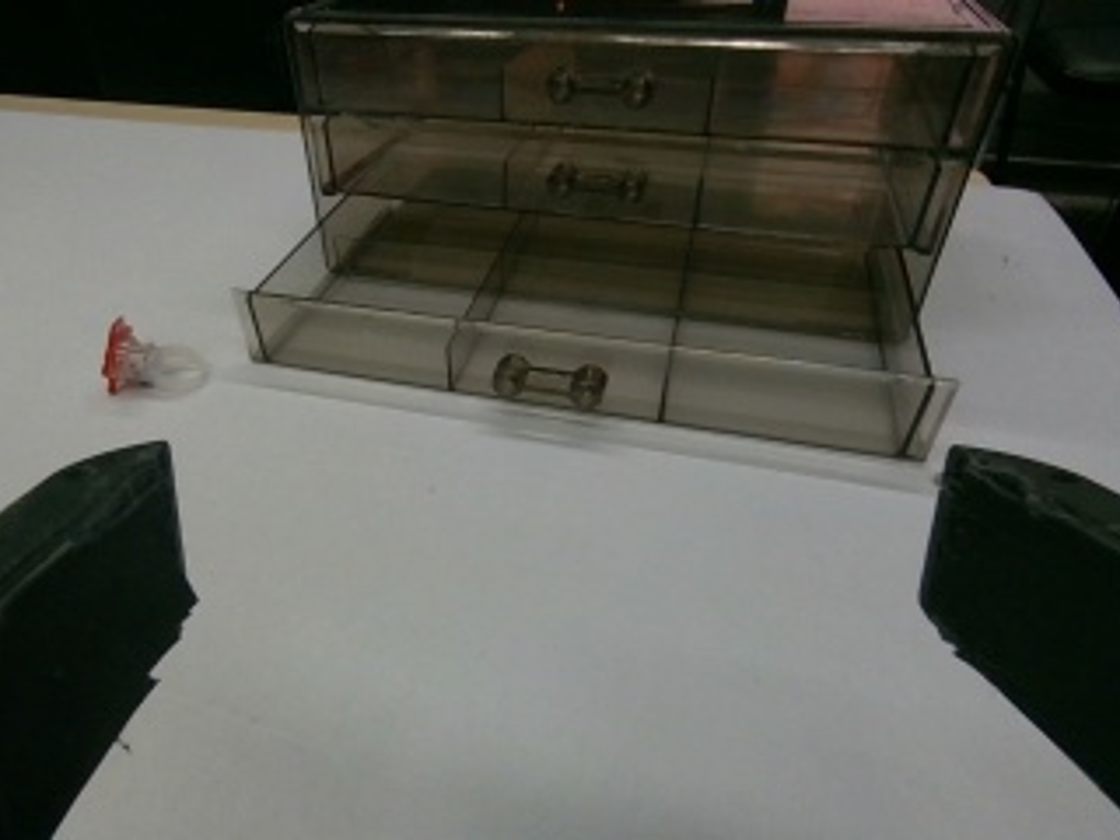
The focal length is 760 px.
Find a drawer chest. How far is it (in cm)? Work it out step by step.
Position in the image: (642, 159)
Endpoints: (305, 138), (945, 234)
Size in the image = √((945 - 305)² + (234 - 138)²) = 647 px
Actual size ≈ 23.4 cm
Distance from the camera = focal length · actual size / size in the image = 760 · 23.4 / 647 = 27.5 cm
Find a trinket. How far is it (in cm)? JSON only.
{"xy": [134, 358], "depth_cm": 26.9}
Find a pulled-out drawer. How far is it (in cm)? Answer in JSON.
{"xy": [582, 344], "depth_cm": 22.8}
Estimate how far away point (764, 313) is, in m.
0.297
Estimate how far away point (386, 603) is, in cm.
19.3
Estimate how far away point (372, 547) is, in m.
0.208
